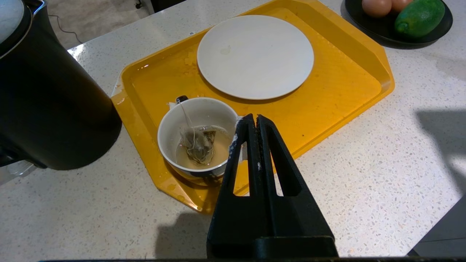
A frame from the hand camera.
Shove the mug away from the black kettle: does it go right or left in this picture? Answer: right
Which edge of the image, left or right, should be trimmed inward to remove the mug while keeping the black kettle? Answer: right
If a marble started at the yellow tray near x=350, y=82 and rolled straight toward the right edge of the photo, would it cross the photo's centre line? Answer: no
